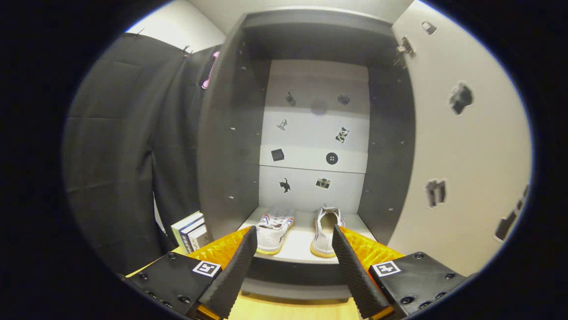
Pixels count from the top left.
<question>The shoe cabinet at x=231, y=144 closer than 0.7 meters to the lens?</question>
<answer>Yes.</answer>
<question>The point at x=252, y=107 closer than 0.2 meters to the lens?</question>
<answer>No.</answer>
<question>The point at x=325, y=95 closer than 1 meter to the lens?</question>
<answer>Yes.</answer>
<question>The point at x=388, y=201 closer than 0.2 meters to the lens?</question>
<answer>No.</answer>
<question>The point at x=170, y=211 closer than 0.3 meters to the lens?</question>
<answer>No.</answer>
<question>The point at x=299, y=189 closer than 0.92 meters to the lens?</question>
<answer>Yes.</answer>
